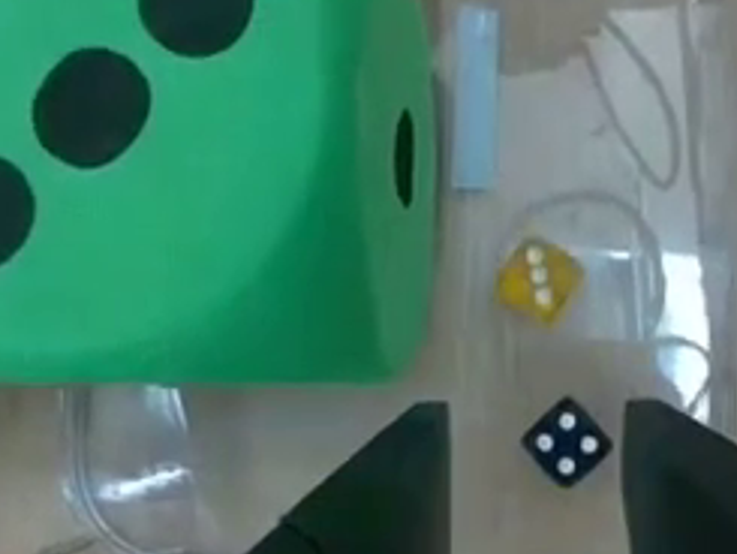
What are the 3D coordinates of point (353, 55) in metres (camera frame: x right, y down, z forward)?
(-0.002, -0.031, 0.137)

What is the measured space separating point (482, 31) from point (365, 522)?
0.161m

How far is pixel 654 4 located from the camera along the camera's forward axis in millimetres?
210

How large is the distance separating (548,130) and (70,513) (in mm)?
135

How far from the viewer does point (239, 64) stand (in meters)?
0.136

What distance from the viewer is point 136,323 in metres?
0.134

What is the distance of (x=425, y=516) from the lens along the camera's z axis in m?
0.077

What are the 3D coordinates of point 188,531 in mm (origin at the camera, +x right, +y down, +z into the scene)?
(-38, 55, 216)

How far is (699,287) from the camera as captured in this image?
0.201 metres

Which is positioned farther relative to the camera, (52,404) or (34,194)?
(52,404)

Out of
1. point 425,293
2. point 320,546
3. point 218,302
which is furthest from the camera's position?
point 425,293

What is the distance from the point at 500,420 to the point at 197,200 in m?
0.097

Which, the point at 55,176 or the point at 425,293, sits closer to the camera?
the point at 55,176

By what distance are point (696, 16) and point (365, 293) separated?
11.3cm

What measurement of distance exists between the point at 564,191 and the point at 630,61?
3.2 centimetres

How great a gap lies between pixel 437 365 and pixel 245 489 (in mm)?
50

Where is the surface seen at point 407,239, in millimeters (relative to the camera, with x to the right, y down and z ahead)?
(7, -6, 169)

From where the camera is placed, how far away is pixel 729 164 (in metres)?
0.203

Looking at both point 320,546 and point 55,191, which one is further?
point 55,191

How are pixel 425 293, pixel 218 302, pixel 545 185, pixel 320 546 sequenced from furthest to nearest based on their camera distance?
pixel 545 185
pixel 425 293
pixel 218 302
pixel 320 546

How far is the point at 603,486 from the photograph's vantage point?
0.654ft

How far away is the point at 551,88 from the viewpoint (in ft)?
0.696

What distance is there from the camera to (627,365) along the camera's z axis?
0.661 feet
